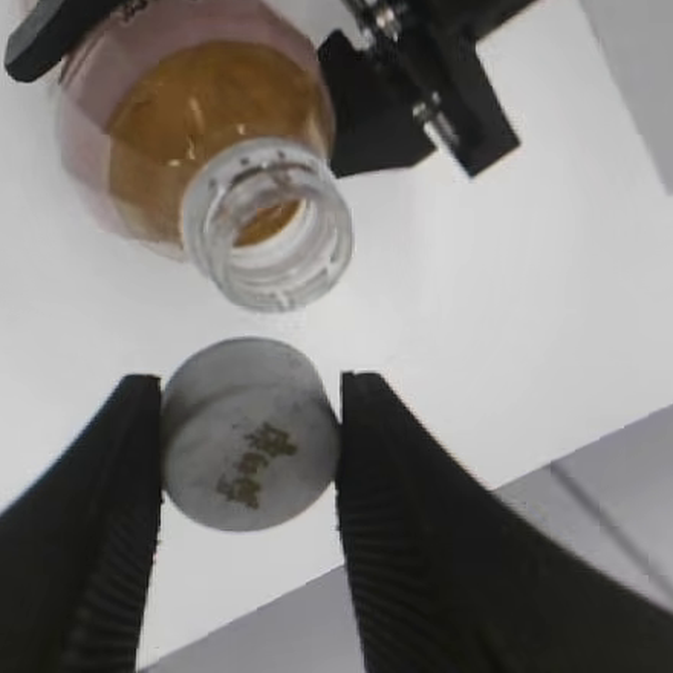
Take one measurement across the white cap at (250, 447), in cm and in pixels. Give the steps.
Actual span ~ 3.2 cm
Endpoints: (250, 338), (250, 531)
Span in the image = 531 - 338 = 193 px
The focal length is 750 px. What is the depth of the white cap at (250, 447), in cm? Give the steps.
Distance = focal length * actual span / span in the image = 750 * 3.2 / 193 = 12.4 cm
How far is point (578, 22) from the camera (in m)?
0.394
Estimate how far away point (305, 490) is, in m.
0.122
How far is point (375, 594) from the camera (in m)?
0.095
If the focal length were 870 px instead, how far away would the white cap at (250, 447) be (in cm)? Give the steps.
Distance = focal length * actual span / span in the image = 870 * 3.2 / 193 = 14.4 cm
